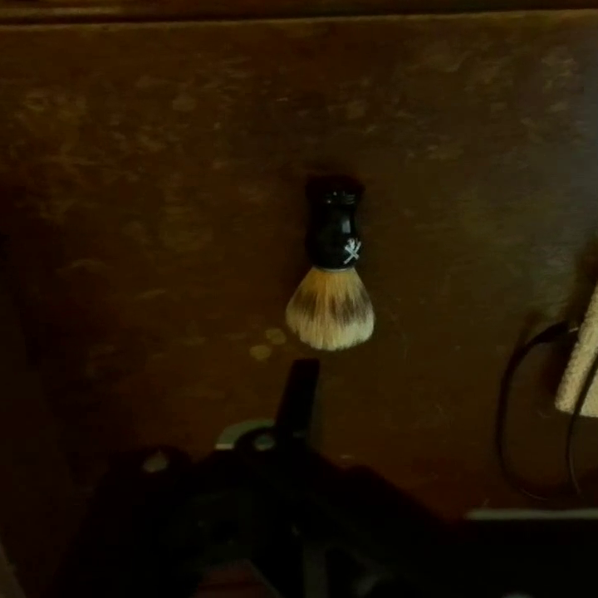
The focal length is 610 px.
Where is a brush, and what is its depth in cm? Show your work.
Pixel: (328, 308)
Edge pixels: (330, 176), (330, 350)
Size in pixels = 350 − 176 = 174 px
Physical size ≈ 10.8 cm
Distance = focal length × physical size ÷ size in pixels = 610 × 10.8 ÷ 174 = 37.9 cm
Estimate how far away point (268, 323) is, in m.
0.424
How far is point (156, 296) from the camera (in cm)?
40.6
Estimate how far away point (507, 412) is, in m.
0.477
